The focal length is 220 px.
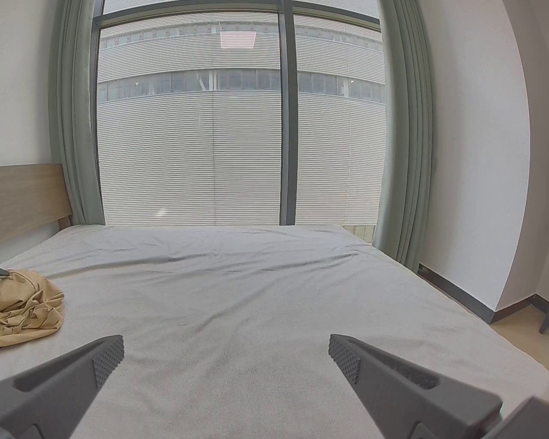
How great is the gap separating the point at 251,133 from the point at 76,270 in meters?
1.339

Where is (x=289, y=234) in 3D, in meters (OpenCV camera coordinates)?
(0.086, 0.087, 1.316)

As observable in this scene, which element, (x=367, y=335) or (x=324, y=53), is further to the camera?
(x=324, y=53)

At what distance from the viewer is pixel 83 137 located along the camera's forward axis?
1.072 meters

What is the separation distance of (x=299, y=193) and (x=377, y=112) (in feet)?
2.825

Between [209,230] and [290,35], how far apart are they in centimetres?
143.2

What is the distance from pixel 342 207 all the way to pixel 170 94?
57.71 inches

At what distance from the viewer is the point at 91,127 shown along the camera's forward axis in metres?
1.133

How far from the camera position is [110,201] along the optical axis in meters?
1.347

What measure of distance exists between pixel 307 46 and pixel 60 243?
205.5 cm

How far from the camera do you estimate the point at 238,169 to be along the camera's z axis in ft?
5.040

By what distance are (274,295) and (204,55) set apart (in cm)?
161.0

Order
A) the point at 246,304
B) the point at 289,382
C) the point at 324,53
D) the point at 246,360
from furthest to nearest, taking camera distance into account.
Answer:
the point at 324,53, the point at 246,304, the point at 246,360, the point at 289,382

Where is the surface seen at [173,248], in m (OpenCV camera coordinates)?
(-0.479, 0.139, 0.985)

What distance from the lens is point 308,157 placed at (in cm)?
151.0

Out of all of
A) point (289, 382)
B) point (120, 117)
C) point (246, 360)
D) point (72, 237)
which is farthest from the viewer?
point (120, 117)

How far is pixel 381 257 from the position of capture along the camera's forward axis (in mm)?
1042

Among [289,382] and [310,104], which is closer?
[289,382]

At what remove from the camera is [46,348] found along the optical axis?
11.56 inches

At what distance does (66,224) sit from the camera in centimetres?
114.9

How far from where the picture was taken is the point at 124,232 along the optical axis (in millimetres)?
1164

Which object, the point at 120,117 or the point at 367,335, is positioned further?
the point at 120,117

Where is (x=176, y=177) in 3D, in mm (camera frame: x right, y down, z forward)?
(-675, -301, 1443)
